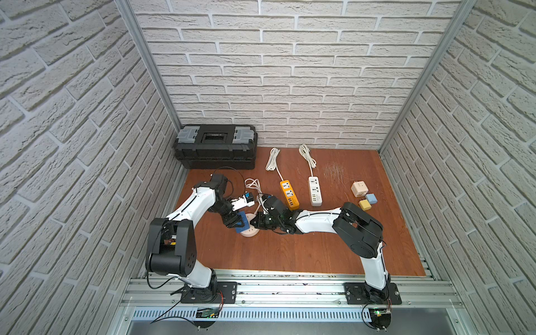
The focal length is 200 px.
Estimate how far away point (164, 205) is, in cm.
102.0
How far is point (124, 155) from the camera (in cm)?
73.0
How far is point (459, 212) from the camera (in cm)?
74.1
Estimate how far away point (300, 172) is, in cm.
112.3
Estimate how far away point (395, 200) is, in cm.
103.1
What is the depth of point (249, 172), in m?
1.122
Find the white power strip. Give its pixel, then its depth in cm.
(316, 200), 98.1 cm
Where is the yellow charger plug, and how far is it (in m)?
(365, 205), 0.976 m
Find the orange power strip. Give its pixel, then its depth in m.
(292, 199), 0.981 m
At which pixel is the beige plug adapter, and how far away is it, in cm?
(359, 188), 99.7 cm
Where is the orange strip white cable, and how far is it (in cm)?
(271, 165), 110.1 cm
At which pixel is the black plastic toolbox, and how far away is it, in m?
(223, 147), 1.006 m
